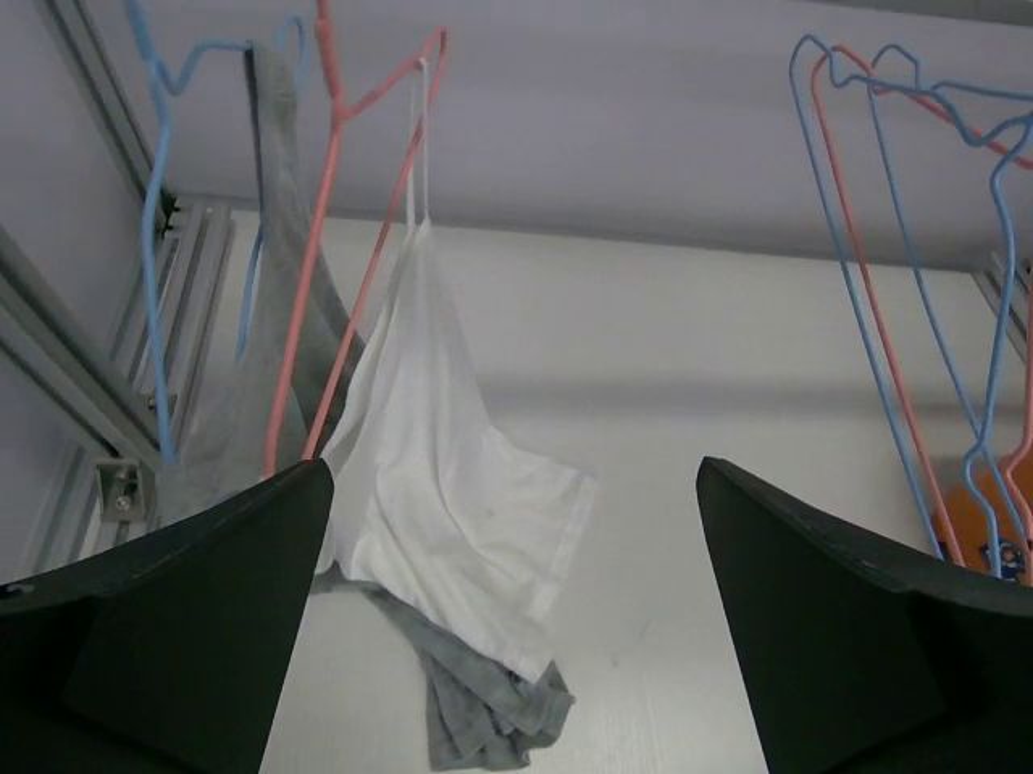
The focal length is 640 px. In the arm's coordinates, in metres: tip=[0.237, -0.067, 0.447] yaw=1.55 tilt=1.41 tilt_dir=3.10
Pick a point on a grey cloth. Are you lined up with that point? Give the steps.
Grey cloth: pixel (220, 458)
Where the gripper would land if it went straight down: (459, 672)
Gap right in the picture ≈ -0.125 m
Gap up in the picture ≈ 0.063 m
Picture right, in the arm's axes = (cos(yaw), sin(yaw)) = (cos(1.55), sin(1.55)) = (0.021, 1.000)
Picture up, in the arm's axes = (-sin(yaw), cos(yaw)) = (-1.000, 0.021)
Move = gap right · picture right + gap up · picture up = -0.125 · (0.021, 1.000) + 0.063 · (-1.000, 0.021) = (-0.066, -0.124) m
Goal = tip + move = (0.237, -0.067) + (-0.066, -0.124) = (0.171, -0.191) m
Length of the move = √((-0.066)² + (-0.124)²) = 0.140 m
Lined up (within 0.02 m)? 0.140 ≥ 0.02, so no
